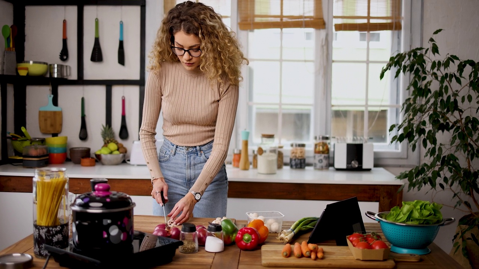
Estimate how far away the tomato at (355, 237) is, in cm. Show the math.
Opposite edges: (348, 239), (361, 234)
Real span ≈ 5.0 cm
Span in the image = √((361 - 348)² + (239 - 234)²) = 14 px
Focal length ≈ 440 px
Distance = focal length × real span / span in the image = 440 × 5.0 / 14 = 157.1 cm
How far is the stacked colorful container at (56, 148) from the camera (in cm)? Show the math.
Opposite edges: (56, 136), (56, 164)
Real span ≈ 21.9 cm
Span in the image = 164 - 136 = 28 px
Distance = focal length × real span / span in the image = 440 × 21.9 / 28 = 344.1 cm
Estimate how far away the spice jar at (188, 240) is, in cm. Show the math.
Opposite edges: (188, 222), (188, 253)
Real span ≈ 10.7 cm
Span in the image = 253 - 222 = 31 px
Distance = focal length × real span / span in the image = 440 × 10.7 / 31 = 151.9 cm
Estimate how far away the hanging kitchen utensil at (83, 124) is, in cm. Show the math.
Opposite edges: (83, 97), (83, 140)
Real span ≈ 36.3 cm
Span in the image = 140 - 97 = 43 px
Distance = focal length × real span / span in the image = 440 × 36.3 / 43 = 371.4 cm
